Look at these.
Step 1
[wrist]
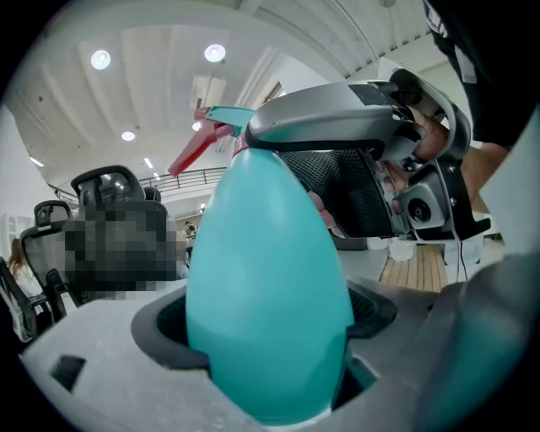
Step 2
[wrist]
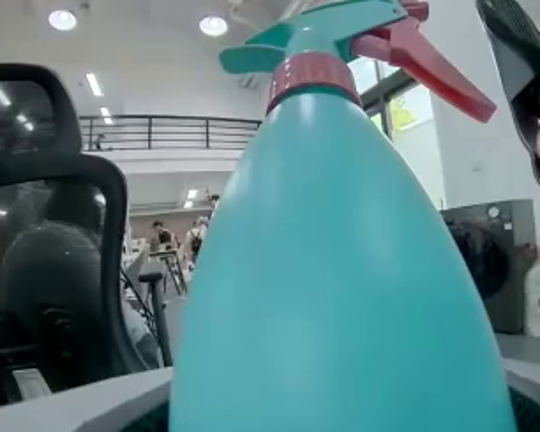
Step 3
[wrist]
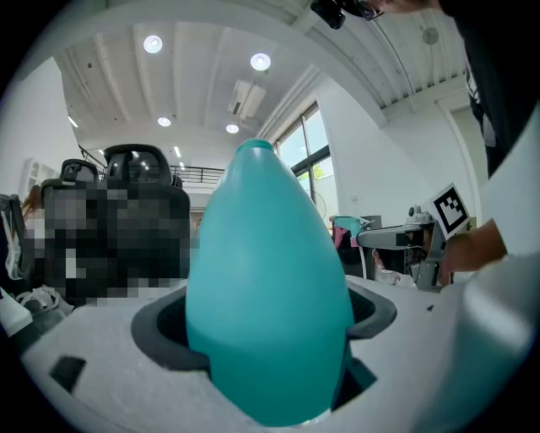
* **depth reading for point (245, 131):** 5.32 m.
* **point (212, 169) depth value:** 5.41 m.
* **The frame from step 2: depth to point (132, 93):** 5.42 m.
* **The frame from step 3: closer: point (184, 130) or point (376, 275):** Point (376, 275).
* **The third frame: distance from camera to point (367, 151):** 1.84 m.
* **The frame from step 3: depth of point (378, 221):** 1.43 m.
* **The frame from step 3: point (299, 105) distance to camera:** 3.25 m.
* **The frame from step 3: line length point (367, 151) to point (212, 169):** 5.78 m.
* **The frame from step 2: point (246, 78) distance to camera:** 6.24 m.
